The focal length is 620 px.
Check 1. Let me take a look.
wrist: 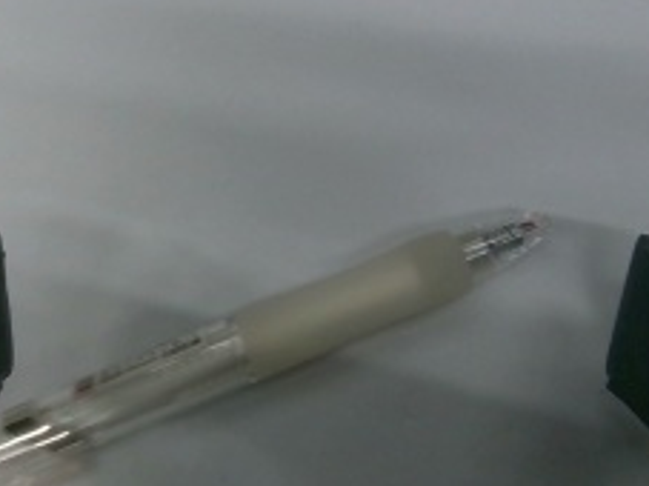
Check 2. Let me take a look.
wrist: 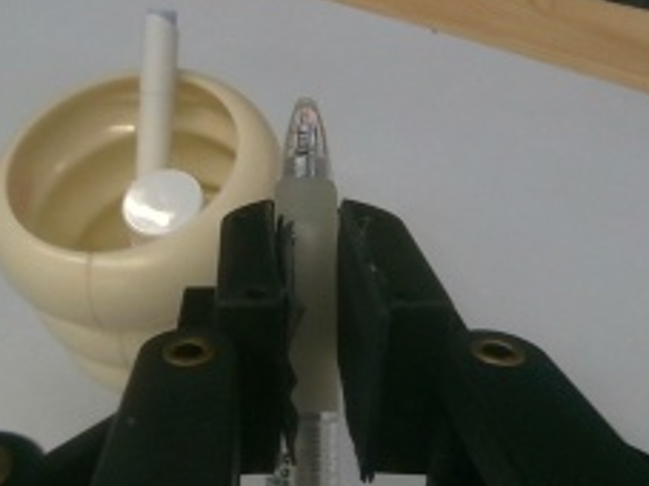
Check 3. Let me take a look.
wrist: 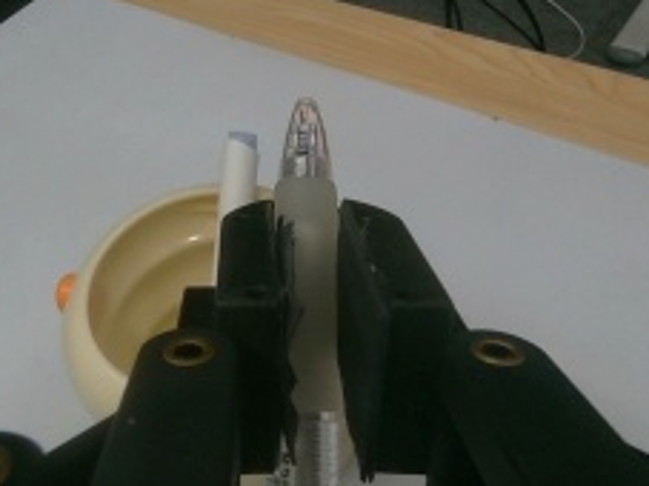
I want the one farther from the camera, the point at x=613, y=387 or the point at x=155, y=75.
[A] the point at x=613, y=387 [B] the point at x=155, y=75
B
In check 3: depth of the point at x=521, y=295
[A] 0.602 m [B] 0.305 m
B
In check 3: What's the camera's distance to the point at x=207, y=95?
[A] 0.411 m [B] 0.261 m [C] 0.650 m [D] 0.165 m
A
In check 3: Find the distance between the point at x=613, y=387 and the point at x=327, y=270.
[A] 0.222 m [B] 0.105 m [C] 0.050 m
A
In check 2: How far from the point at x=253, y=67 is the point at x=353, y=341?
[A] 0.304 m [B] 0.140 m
A
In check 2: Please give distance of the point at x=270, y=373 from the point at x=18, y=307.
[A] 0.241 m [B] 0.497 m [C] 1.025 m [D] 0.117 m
A
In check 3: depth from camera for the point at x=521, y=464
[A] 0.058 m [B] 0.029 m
A
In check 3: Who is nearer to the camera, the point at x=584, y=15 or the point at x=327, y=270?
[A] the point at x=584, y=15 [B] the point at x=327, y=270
B
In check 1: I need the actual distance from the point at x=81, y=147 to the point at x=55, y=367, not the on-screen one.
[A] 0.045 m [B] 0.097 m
A
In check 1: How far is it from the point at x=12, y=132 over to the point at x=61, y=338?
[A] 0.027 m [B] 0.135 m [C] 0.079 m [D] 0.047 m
D
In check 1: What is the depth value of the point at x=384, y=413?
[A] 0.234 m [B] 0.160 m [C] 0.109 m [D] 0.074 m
C
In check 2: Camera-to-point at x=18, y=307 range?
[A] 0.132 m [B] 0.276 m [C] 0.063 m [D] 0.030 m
B
